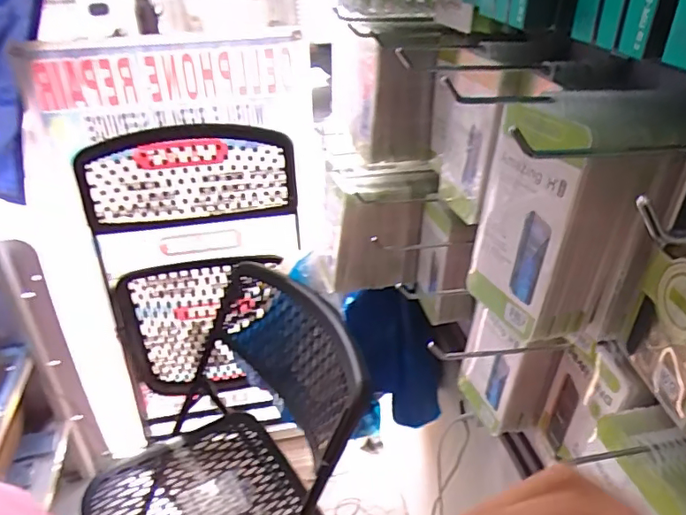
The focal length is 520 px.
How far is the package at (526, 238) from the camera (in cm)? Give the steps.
Edge pixels: (514, 106), (510, 328)
Actual size ≈ 17.1 cm
Size in pixels = √((514 − 510)² + (328 − 106)²) = 222 px
Distance = focal length × actual size ÷ size in pixels = 520 × 17.1 ÷ 222 = 40.1 cm
